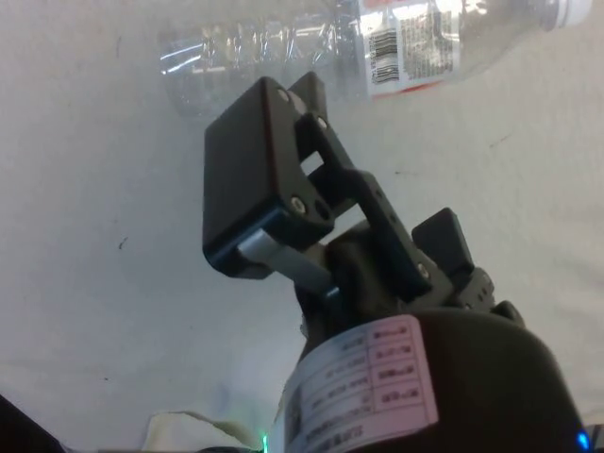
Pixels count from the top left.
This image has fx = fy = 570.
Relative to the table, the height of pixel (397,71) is 61 mm.
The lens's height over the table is 327 mm.
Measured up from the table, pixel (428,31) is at 59 mm.
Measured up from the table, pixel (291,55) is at 58 mm.
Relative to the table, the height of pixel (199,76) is 60 mm.
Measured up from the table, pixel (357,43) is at 60 mm.
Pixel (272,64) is 58 mm above the table.
